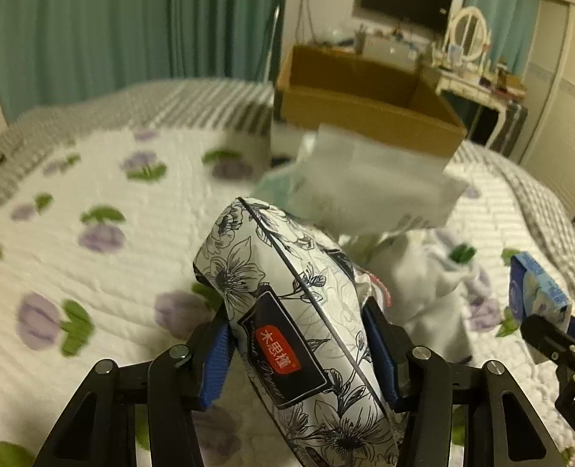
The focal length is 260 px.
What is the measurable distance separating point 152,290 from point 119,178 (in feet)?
0.525

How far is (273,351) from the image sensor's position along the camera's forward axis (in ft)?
0.268

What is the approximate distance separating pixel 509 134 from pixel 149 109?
257.4 centimetres

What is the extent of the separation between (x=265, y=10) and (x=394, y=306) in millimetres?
2202

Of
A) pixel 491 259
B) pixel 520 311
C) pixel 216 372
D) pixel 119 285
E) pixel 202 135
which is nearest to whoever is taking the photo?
pixel 216 372

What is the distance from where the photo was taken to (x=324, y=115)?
0.783ft

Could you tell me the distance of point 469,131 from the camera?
1.964 m

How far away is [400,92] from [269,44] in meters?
1.817

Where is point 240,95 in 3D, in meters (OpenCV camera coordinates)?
(-0.085, -0.245, 0.420)

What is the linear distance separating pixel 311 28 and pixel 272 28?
300 mm

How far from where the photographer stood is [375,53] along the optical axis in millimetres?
1367

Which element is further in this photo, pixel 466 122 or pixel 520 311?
pixel 466 122

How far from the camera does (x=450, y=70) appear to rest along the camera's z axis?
143.1cm

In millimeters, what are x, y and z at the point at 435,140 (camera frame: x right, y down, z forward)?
(165, -105, 250)

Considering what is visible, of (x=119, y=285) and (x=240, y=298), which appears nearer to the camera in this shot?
(x=240, y=298)

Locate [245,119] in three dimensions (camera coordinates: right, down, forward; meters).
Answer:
(-0.063, -0.169, 0.367)

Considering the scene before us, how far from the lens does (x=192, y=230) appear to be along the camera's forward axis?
238mm

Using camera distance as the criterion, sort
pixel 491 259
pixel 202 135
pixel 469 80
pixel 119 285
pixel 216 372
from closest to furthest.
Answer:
1. pixel 216 372
2. pixel 119 285
3. pixel 491 259
4. pixel 202 135
5. pixel 469 80

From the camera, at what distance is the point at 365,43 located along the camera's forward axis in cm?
132.2

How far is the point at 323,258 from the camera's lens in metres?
0.100

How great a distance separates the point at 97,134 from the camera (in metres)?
0.323

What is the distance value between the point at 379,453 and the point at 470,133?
2767mm

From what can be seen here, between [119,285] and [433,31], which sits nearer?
[119,285]
